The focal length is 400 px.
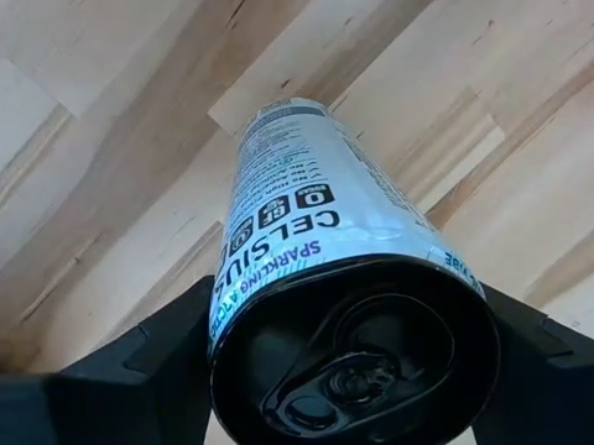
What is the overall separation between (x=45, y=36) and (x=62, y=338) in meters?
0.167

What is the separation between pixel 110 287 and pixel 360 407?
0.194 metres

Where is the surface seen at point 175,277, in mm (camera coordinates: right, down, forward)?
(-72, 32, 235)

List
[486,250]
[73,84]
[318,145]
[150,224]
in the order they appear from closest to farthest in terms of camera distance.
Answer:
[318,145]
[73,84]
[150,224]
[486,250]

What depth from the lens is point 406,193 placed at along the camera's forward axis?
0.789 feet

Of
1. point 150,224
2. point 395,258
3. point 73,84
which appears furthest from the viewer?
point 150,224

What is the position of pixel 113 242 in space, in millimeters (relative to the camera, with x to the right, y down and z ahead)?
(-103, 11, 223)

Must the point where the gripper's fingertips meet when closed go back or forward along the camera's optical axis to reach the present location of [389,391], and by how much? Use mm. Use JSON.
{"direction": "back", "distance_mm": 32}

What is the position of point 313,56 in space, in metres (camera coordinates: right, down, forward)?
(0.009, -0.086, 0.208)

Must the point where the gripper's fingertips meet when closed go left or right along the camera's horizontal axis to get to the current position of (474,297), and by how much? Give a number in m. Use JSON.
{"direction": "right", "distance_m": 0.023}

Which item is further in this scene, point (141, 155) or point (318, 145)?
point (141, 155)

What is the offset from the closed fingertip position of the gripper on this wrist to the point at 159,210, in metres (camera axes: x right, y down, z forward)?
(-0.084, -0.026, 0.112)

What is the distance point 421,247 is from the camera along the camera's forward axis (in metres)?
0.070

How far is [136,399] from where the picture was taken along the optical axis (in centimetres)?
5.5

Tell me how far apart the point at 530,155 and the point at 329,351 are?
0.226m

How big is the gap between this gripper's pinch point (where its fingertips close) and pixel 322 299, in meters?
0.040

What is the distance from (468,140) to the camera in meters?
0.235

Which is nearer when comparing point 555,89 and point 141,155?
point 141,155

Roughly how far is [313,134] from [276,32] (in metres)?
0.099

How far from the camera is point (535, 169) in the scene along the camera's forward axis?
0.812ft

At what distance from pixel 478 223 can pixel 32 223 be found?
0.260 meters

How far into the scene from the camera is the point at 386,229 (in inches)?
2.91

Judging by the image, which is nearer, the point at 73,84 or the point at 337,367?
the point at 337,367

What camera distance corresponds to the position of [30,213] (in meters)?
0.211

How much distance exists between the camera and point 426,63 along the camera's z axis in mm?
218

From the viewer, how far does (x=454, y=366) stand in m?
0.077

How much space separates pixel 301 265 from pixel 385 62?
178 millimetres
